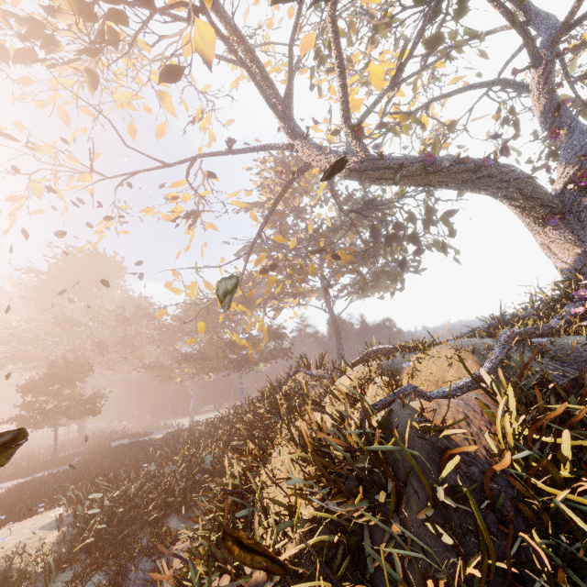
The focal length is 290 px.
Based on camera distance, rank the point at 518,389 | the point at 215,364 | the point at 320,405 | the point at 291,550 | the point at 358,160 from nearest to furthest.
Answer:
the point at 291,550 < the point at 518,389 < the point at 320,405 < the point at 358,160 < the point at 215,364

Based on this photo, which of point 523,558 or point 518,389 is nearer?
point 523,558

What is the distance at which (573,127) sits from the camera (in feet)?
35.6

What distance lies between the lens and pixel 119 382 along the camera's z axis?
61.2 m

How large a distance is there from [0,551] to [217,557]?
1139cm

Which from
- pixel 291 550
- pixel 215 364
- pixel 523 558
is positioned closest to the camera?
pixel 523 558

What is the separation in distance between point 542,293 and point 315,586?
1088cm

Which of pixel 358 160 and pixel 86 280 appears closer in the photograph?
pixel 358 160

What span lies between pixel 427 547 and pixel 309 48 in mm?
16283

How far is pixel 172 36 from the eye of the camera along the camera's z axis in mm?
10625

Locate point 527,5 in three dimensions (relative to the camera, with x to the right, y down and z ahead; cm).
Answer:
(1080, -1329, 1352)

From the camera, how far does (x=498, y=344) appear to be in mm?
6551

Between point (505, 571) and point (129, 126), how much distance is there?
1903cm

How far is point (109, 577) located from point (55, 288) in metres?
41.1

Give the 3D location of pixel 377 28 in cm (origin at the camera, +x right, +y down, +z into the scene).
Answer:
(449, -1416, 1571)

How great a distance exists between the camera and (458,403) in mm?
4902

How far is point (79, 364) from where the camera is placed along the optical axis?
89.0 feet

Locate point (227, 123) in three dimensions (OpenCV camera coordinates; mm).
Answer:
(-4521, -11730, 20234)

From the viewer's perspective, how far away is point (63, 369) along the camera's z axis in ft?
86.3

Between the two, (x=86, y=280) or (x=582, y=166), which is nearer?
(x=582, y=166)

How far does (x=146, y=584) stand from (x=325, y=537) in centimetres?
815

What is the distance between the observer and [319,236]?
30.1m

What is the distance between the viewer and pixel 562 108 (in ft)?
37.4
